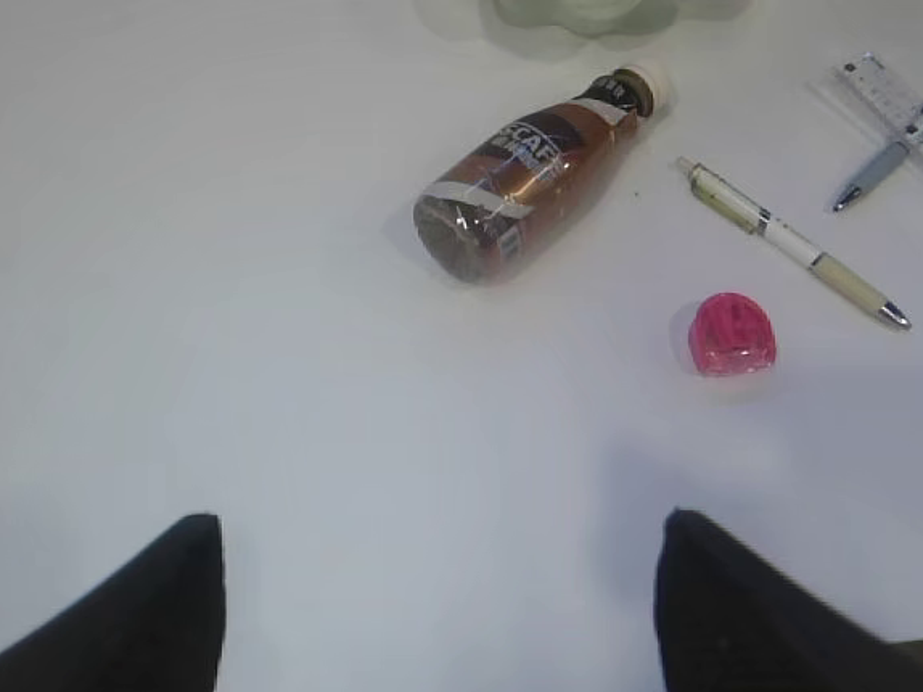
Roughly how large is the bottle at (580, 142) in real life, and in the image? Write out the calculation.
Real size ≈ 16.8 cm
Endpoints: (434, 258), (665, 76)
Size in the image = √((665 - 434)² + (258 - 76)²) = 294 px
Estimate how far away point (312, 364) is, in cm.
43.1
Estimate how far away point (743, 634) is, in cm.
9.1
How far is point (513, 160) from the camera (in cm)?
40.4
